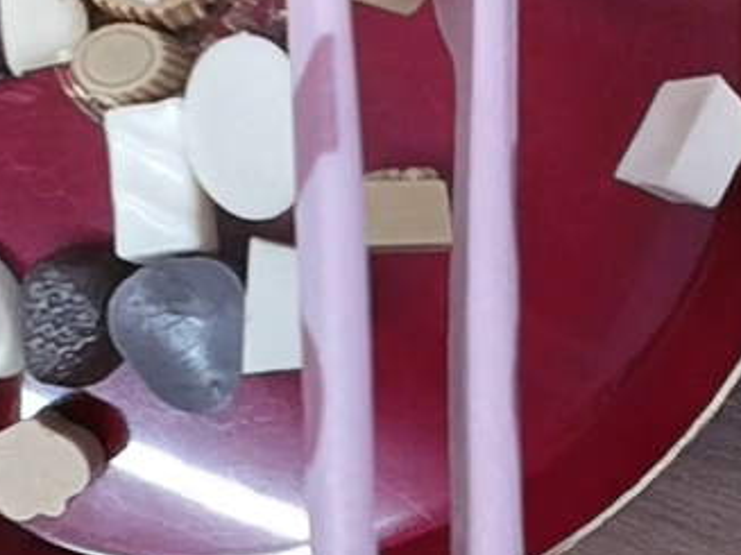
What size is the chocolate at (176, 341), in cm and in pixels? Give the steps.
Actual size ≈ 3.2 cm
Endpoints: (176, 259), (176, 408)
Size in pixels = 408 - 259 = 149 px
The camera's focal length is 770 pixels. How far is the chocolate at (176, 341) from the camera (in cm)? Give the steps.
Distance from the camera = focal length × actual size / size in pixels = 770 × 3.2 / 149 = 16.5 cm
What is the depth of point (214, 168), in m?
0.153
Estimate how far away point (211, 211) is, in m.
0.162
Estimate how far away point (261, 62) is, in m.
0.152
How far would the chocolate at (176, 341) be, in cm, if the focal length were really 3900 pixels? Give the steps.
Distance from the camera = focal length × actual size / size in pixels = 3900 × 3.2 / 149 = 83.8 cm
